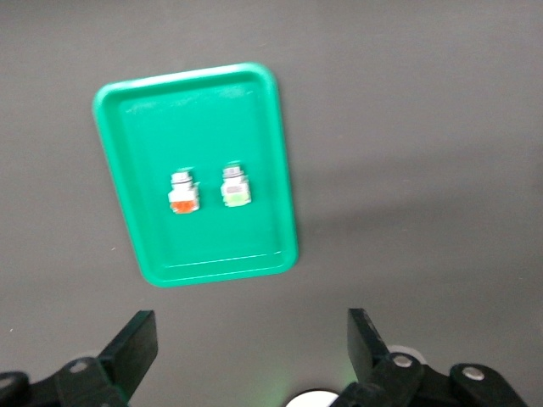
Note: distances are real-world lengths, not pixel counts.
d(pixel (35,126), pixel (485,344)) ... 0.89 m
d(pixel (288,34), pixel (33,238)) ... 0.54 m
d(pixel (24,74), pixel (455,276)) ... 0.77 m
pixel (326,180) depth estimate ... 0.53 m
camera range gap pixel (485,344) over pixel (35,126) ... 0.13 m
